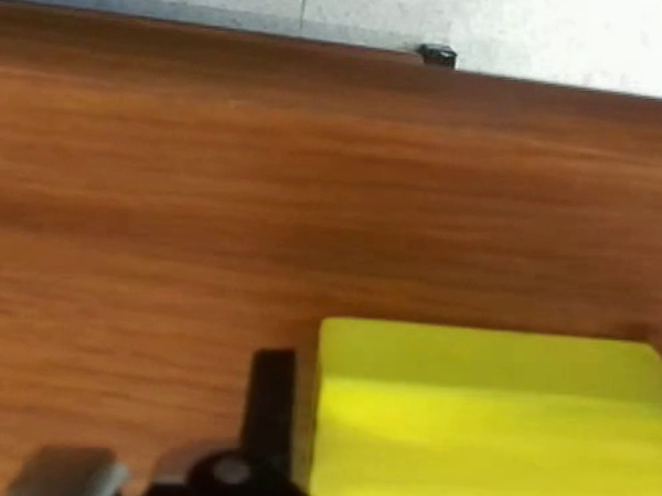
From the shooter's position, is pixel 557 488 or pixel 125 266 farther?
pixel 125 266

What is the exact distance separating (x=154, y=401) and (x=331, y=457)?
4.7 centimetres

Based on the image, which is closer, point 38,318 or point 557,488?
point 557,488

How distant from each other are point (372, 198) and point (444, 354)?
31 millimetres

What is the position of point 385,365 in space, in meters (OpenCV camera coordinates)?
(0.009, 0.019, 0.155)

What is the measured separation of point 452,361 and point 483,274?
0.90 inches

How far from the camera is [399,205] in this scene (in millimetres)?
174

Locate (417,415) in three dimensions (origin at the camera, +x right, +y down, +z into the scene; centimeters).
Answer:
(1.3, 2.6, 15.1)

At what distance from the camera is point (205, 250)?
17.7 centimetres

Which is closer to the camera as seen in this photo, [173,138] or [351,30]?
[173,138]

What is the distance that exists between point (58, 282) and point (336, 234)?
0.05 metres

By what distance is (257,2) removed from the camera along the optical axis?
2.998ft

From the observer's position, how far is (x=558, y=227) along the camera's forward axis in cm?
17.4

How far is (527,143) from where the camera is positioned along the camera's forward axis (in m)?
0.17

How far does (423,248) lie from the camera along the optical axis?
0.576 feet

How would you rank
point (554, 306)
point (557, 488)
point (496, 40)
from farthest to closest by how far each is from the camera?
point (496, 40)
point (554, 306)
point (557, 488)

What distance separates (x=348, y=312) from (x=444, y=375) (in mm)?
30

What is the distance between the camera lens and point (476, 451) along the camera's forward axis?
0.500 feet

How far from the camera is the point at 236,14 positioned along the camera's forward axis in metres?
0.92

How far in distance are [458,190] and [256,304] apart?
4.2 centimetres

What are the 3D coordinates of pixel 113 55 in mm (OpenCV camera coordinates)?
(-38, -34, 174)

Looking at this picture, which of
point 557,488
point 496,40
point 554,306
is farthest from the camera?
point 496,40

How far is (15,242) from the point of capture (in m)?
0.18
